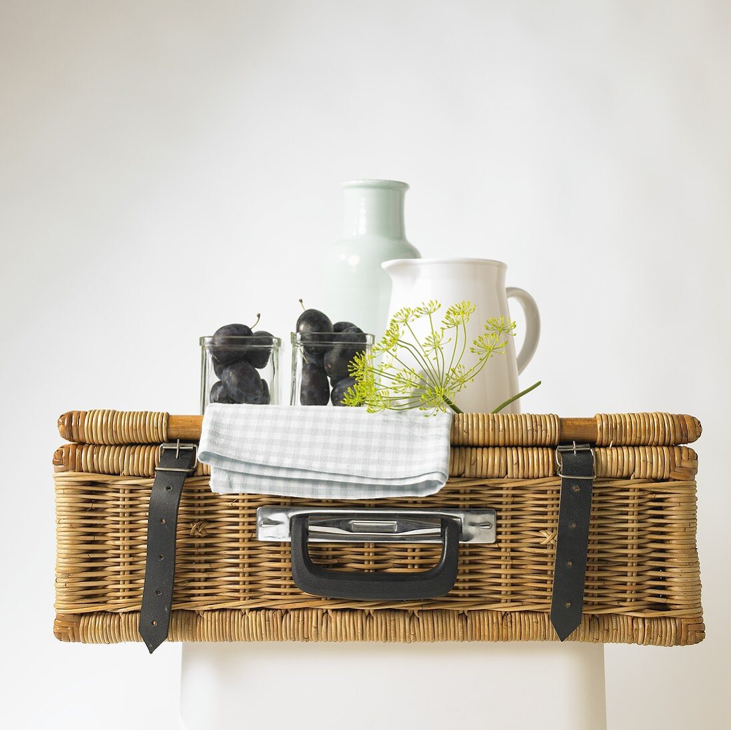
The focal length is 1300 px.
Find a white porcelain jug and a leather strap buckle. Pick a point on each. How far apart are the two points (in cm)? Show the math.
White porcelain jug: pixel (487, 305), depth ≈ 105.4 cm
Leather strap buckle: pixel (163, 541), depth ≈ 96.6 cm
Gap in the image plane ≈ 30.8 cm
Depth gap = 105.4 - 96.6 = 8.8 cm
Total distance = √(gap in the image plane² + depth gap²) = √(30.8² + 8.8²) = 32.0 cm
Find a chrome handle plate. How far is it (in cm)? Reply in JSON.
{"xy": [375, 525], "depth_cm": 96.4}
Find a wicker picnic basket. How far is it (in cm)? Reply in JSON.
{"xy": [488, 572], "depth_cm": 97.7}
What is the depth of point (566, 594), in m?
0.963
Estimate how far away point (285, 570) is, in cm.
97.5
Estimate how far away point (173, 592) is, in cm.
97.8
